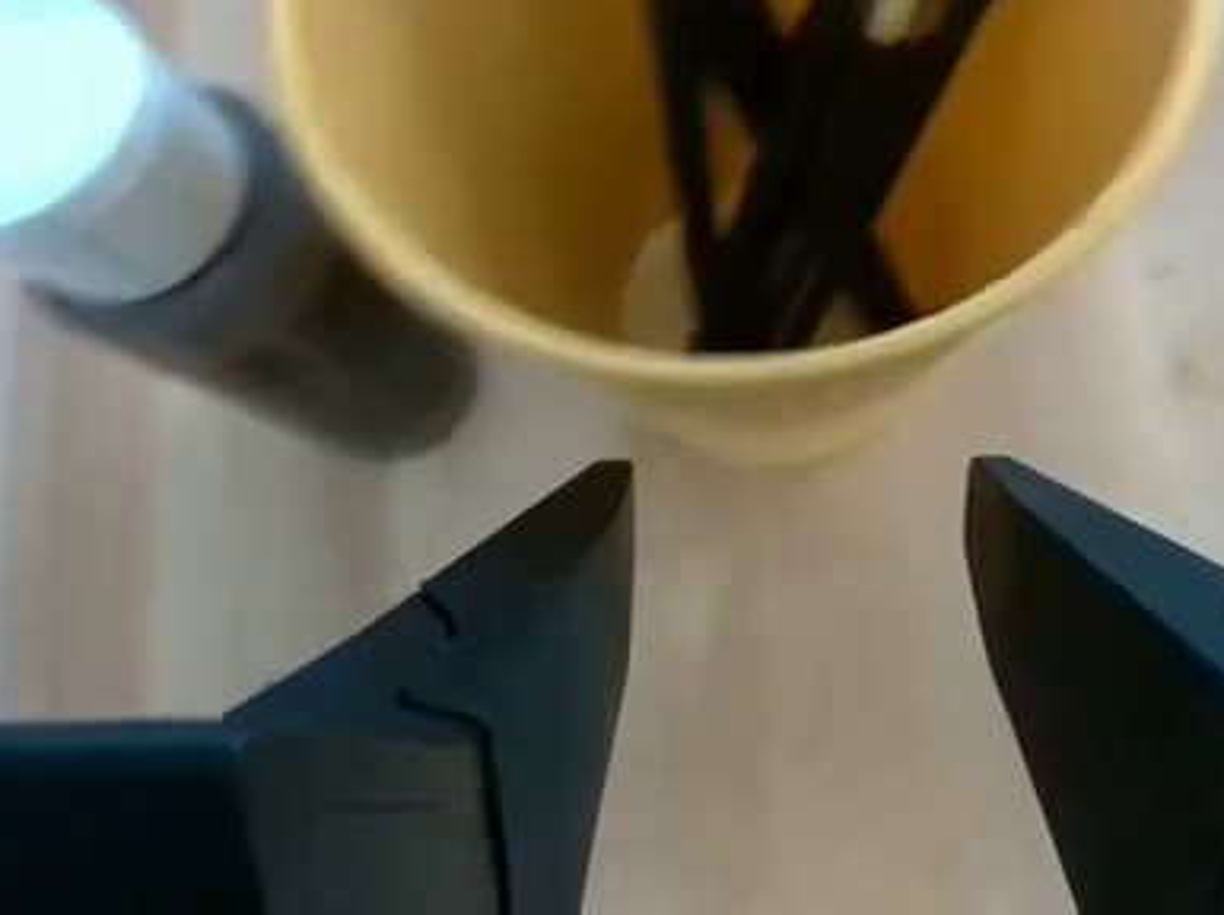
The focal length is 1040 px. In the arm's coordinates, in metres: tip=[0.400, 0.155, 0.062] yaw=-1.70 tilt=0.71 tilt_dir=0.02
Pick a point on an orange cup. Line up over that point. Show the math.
Orange cup: pixel (739, 122)
Where the gripper would land: (824, 511)
Offset right in the picture ≈ -0.010 m
Offset up in the picture ≈ 0.050 m
Picture right, in the arm's axes = (cos(yaw), sin(yaw)) = (cos(-1.70), sin(-1.70)) = (-0.129, -0.992)
Picture up, in the arm's axes = (-sin(yaw), cos(yaw)) = (0.992, -0.129)
Move = offset right × picture right + offset up × picture up = -0.010 × (-0.129, -0.992) + 0.050 × (0.992, -0.129) = (0.051, 0.003) m
Target = tip + move = (0.400, 0.155) + (0.051, 0.003) = (0.451, 0.158) m
Distance to move = √(0.051² + 0.003²) = 0.051 m
Lined up before the move (within 0.02 m)? 0.051 ≥ 0.02, so no
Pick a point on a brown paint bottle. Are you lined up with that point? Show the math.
Brown paint bottle: pixel (160, 217)
Where the gripper would land: (824, 511)
Offset right in the picture ≈ -0.065 m
Offset up in the picture ≈ 0.027 m
Picture right, in the arm's axes = (cos(yaw), sin(yaw)) = (cos(-1.70), sin(-1.70)) = (-0.129, -0.992)
Picture up, in the arm's axes = (-sin(yaw), cos(yaw)) = (0.992, -0.129)
Move = offset right × picture right + offset up × picture up = -0.065 × (-0.129, -0.992) + 0.027 × (0.992, -0.129) = (0.035, 0.061) m
Target = tip + move = (0.400, 0.155) + (0.035, 0.061) = (0.435, 0.216) m
Distance to move = √(0.035² + 0.061²) = 0.070 m
Lined up (within 0.02 m)? 0.070 ≥ 0.02, so no
